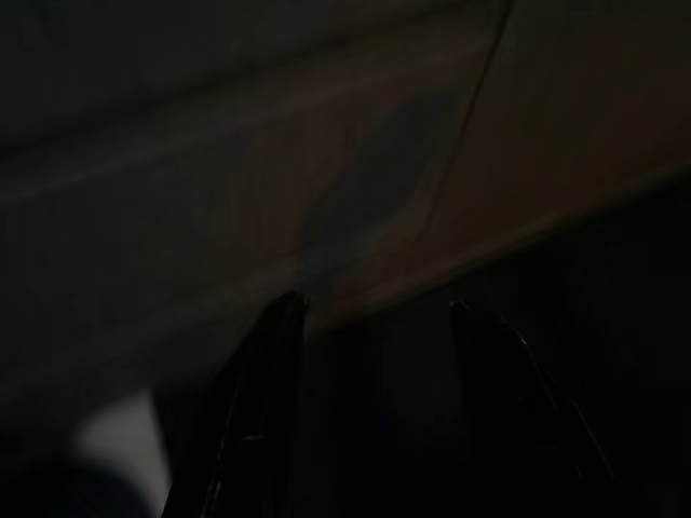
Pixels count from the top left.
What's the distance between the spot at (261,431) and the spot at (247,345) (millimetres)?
24mm
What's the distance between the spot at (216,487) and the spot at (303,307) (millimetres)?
50mm
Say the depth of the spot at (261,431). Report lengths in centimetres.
7cm
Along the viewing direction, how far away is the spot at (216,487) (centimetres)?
6cm
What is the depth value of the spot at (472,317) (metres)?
0.10m
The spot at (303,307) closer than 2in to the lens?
nope
